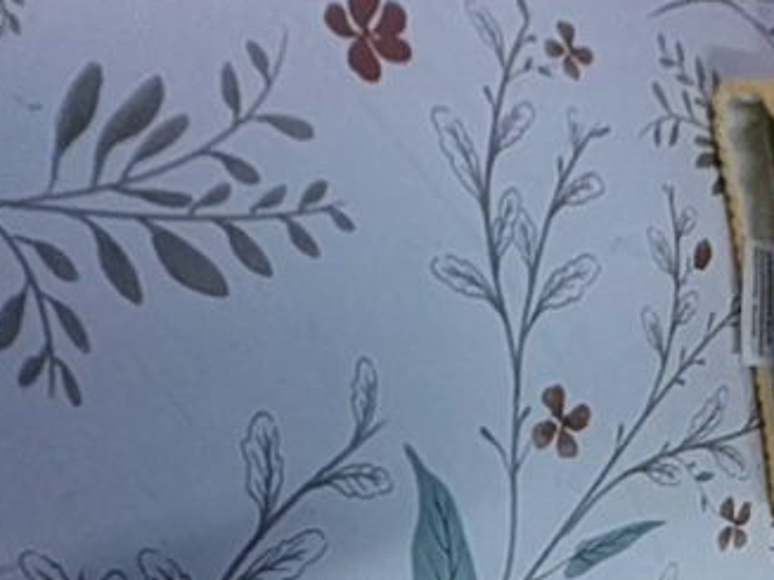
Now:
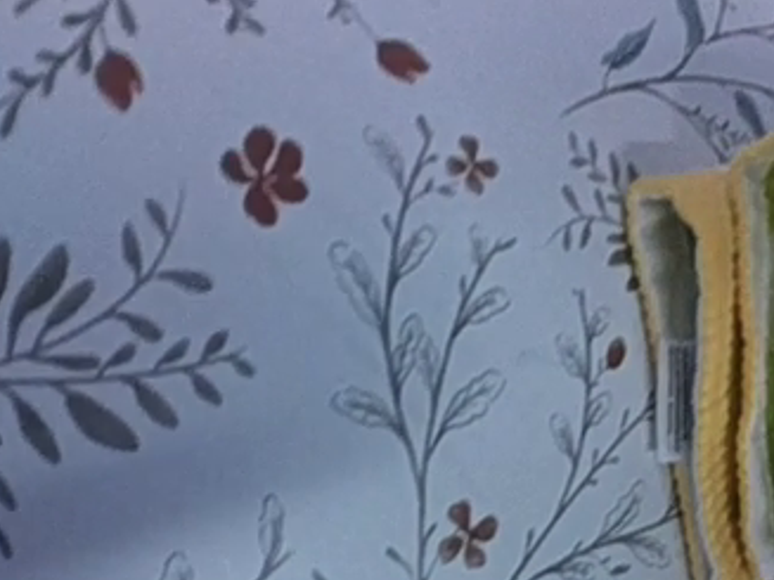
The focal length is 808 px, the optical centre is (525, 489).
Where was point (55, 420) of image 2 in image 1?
[139, 257]
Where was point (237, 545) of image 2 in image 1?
[328, 409]
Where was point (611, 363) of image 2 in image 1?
[698, 263]
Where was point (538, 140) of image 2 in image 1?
[630, 36]
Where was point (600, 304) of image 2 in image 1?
[687, 203]
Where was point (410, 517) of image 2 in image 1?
[505, 397]
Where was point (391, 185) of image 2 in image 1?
[492, 59]
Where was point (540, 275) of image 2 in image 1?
[633, 166]
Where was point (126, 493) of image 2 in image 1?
[212, 342]
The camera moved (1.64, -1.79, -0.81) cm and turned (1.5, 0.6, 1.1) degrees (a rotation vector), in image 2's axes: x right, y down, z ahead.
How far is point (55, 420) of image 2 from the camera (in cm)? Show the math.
Same point in image 1: (139, 257)
Lens distortion: too large to triangulate
Depth ~ 10.9 cm
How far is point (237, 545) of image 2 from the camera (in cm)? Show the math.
Same point in image 1: (328, 409)
Lens distortion: too large to triangulate
Depth ~ 13.0 cm
